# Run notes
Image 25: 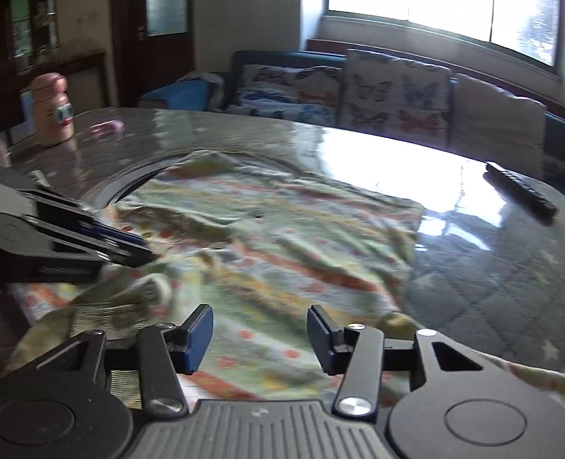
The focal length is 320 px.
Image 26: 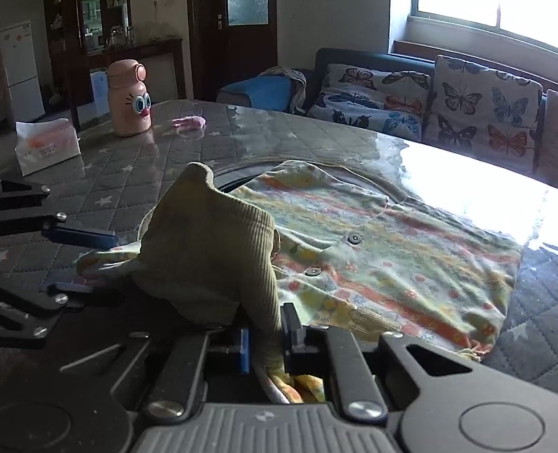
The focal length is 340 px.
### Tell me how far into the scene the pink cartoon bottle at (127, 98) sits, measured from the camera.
572 millimetres

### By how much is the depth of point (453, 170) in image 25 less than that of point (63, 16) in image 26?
2777 millimetres

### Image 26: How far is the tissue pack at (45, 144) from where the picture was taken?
485 millimetres

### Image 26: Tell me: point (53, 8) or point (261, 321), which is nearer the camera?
Point (261, 321)

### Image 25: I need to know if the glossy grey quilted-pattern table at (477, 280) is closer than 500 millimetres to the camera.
Yep

